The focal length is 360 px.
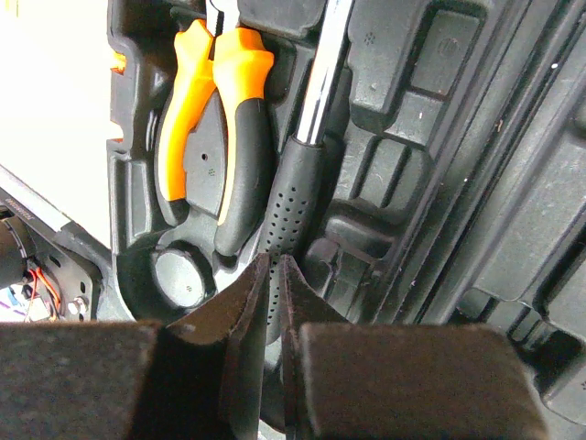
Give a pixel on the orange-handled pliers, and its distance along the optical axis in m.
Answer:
(244,65), 0.128 m

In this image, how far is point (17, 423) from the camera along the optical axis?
1.13 inches

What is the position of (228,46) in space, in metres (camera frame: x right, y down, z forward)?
(-0.022, -0.062, 0.128)

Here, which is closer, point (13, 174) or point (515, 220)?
point (515, 220)

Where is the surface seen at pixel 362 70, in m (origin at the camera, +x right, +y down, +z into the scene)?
(0.022, -0.045, 0.108)

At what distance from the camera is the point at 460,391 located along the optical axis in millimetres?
30

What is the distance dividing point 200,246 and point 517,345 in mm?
148

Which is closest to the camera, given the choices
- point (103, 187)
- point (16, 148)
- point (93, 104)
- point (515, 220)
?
point (515, 220)

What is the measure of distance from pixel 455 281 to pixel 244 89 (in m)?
0.099

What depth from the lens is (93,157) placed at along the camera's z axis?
0.230 m

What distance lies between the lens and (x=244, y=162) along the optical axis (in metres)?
0.140

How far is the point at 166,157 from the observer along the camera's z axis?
161 millimetres

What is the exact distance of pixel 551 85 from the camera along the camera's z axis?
3.27 inches

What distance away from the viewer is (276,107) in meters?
0.142

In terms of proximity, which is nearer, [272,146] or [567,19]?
[567,19]

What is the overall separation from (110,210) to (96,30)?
10.2cm

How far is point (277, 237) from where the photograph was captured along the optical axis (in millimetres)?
140

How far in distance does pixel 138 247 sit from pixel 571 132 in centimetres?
19.2
